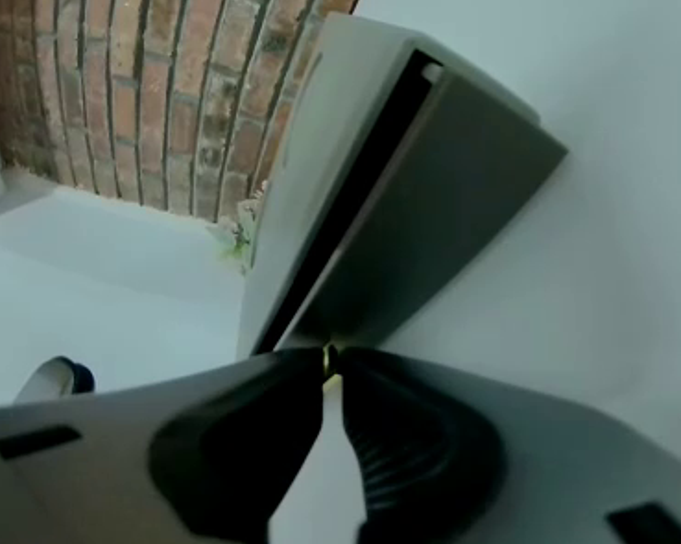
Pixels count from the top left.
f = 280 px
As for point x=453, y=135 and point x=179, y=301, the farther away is point x=179, y=301.
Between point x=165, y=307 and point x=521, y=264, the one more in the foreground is point x=521, y=264.
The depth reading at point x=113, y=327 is 20.9 in.
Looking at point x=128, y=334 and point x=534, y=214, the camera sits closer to point x=534, y=214.
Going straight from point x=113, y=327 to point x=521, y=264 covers 29.0 in.
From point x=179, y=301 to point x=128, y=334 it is 7.5 in.
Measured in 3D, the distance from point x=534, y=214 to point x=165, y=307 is 23.8 in.
